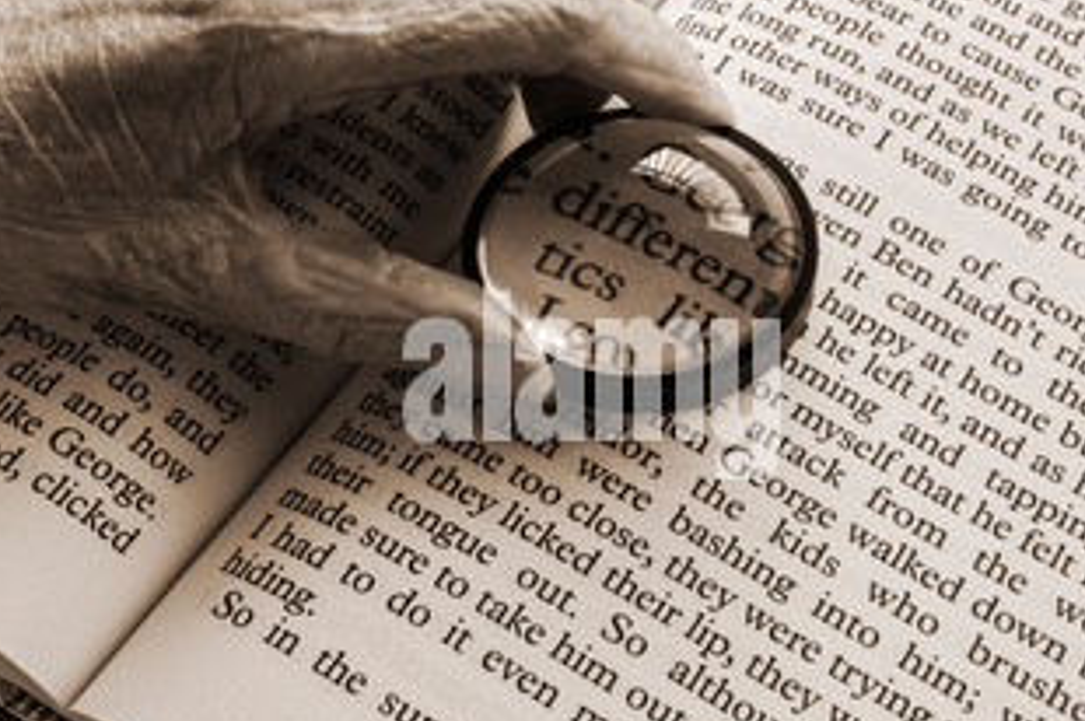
Estimate the real-world distance between the magnifying glass metal rim at <691, 376> and the magnifying glass at <645, 260>.
1.7 cm.
open gripper how much for the magnifying glass at <645, 260>?
[A] 2.1 cm
[B] 4.4 cm
B
Judging by the image, how wide do you think the magnifying glass metal rim at <691, 376> is?
[A] 2.1 cm
[B] 4.2 cm
B
What distance separates the magnifying glass at <645, 260> from the camera?
[A] 17.8 cm
[B] 11.3 cm
[C] 27.9 cm
[D] 43.9 cm
C
Tell me the distance from the camera to the magnifying glass metal rim at <691, 376>.
[A] 27.2 cm
[B] 59.5 cm
[C] 40.2 cm
[D] 87.9 cm
A
